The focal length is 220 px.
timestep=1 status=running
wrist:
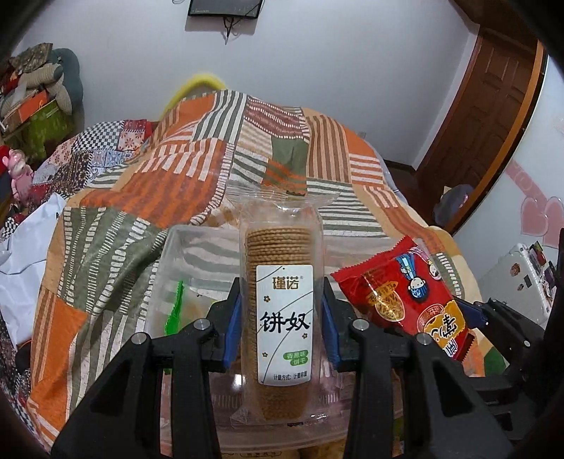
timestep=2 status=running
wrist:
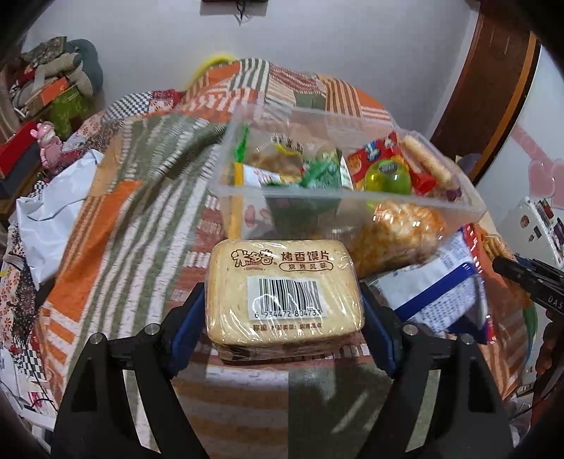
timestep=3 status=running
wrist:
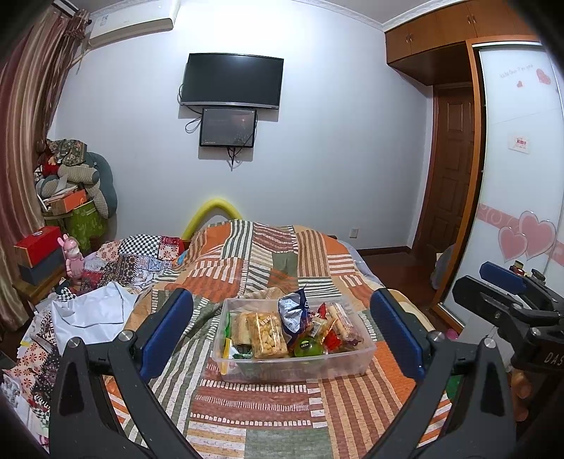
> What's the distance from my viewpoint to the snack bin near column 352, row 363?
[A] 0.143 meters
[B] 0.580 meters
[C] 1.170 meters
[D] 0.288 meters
[D] 0.288 meters
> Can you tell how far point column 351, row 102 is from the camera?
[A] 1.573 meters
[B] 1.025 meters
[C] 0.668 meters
[A] 1.573 meters
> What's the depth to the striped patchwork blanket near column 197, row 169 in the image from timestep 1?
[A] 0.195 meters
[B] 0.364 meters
[B] 0.364 meters
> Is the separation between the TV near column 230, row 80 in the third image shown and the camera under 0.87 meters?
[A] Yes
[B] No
[B] No
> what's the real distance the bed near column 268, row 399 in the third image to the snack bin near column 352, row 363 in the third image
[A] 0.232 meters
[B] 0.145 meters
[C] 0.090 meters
[B] 0.145 meters
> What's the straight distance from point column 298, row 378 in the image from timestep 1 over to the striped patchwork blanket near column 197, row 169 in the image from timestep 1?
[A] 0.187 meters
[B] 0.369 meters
[B] 0.369 meters
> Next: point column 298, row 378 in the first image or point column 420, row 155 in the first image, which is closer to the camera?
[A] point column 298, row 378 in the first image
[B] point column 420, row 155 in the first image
[A] point column 298, row 378 in the first image
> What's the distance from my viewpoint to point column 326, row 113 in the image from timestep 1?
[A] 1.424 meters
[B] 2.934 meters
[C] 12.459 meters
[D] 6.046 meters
[A] 1.424 meters
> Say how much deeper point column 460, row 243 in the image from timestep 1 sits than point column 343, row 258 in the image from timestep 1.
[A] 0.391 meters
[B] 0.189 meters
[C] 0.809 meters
[C] 0.809 meters
